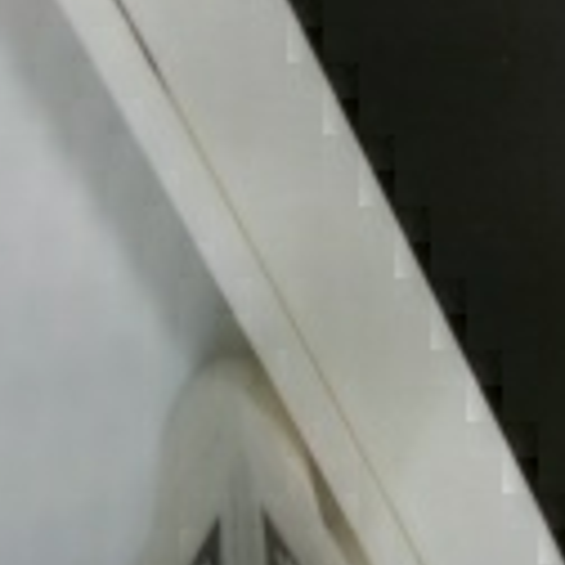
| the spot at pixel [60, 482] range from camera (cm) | 14.8 |
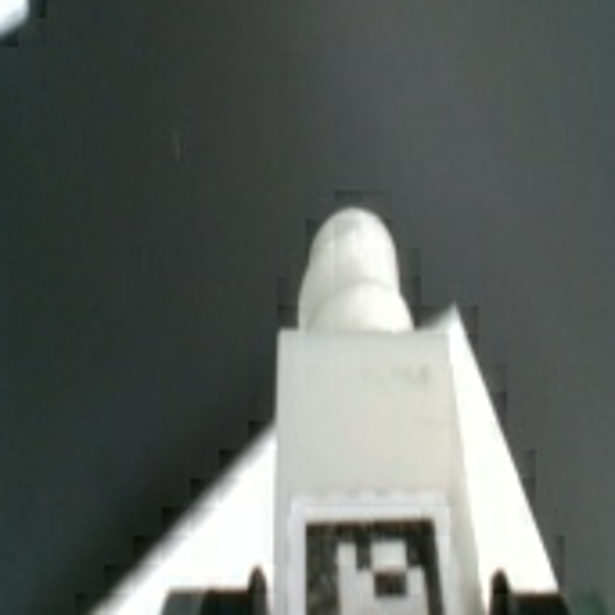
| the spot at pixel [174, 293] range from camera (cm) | 20.5 |
